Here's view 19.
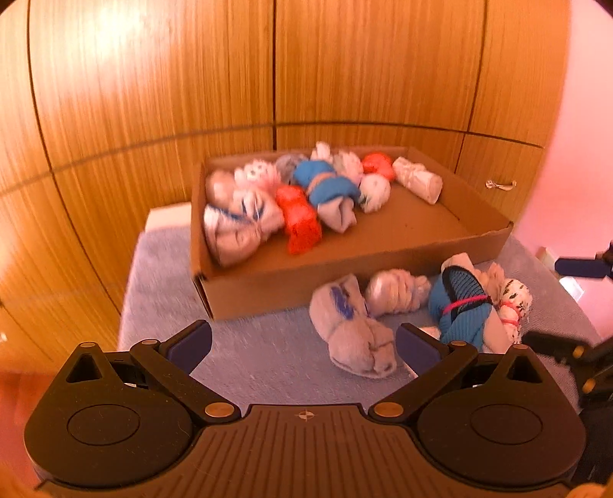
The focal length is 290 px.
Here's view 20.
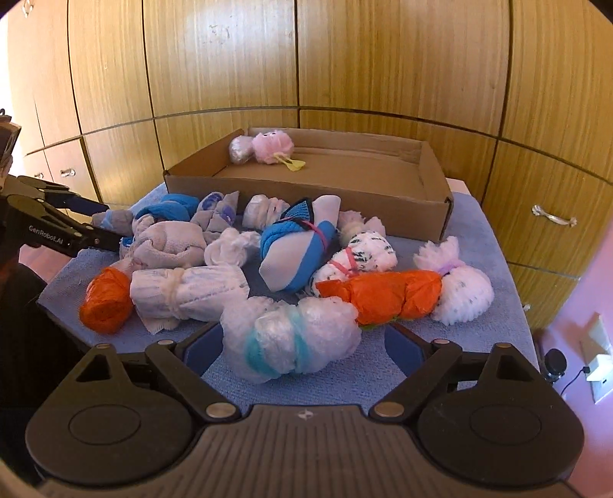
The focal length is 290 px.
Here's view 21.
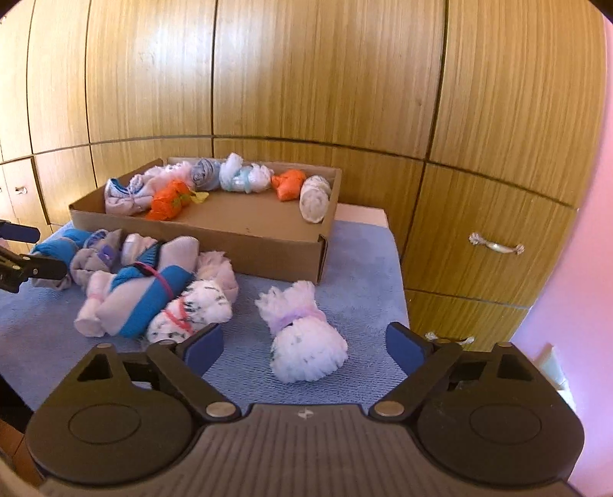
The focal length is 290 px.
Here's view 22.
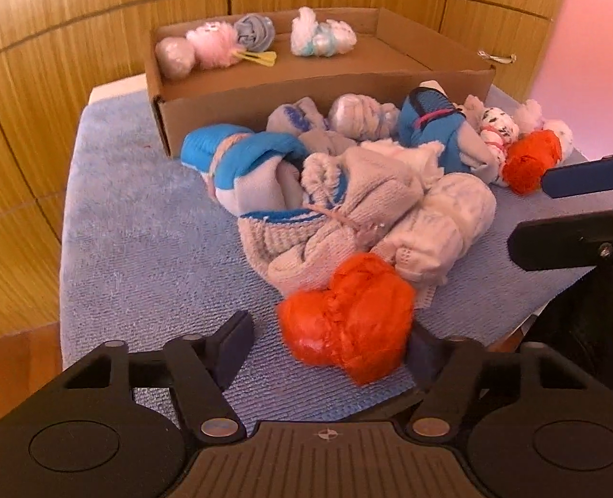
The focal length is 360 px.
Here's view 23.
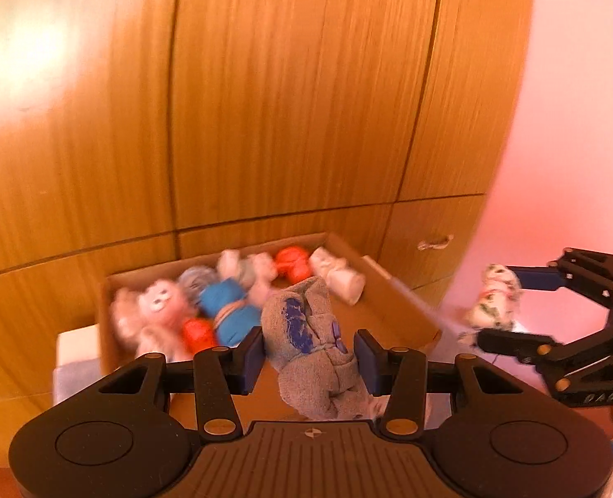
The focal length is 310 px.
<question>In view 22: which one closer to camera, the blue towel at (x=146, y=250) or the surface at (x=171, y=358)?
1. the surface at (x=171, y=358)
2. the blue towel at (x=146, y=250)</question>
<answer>1.</answer>
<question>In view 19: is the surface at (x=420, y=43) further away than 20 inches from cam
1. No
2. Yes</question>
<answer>1.</answer>
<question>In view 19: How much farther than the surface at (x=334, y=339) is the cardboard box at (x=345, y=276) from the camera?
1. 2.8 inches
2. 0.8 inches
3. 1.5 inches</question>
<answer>3.</answer>
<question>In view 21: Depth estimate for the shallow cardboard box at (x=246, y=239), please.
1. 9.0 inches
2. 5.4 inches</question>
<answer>1.</answer>
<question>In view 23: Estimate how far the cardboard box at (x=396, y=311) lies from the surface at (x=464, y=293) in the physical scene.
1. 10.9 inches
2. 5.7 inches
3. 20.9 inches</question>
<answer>3.</answer>
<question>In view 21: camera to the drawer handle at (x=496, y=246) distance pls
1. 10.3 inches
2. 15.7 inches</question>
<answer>2.</answer>
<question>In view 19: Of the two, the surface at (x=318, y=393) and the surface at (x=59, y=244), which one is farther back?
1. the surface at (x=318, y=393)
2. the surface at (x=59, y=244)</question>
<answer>2.</answer>
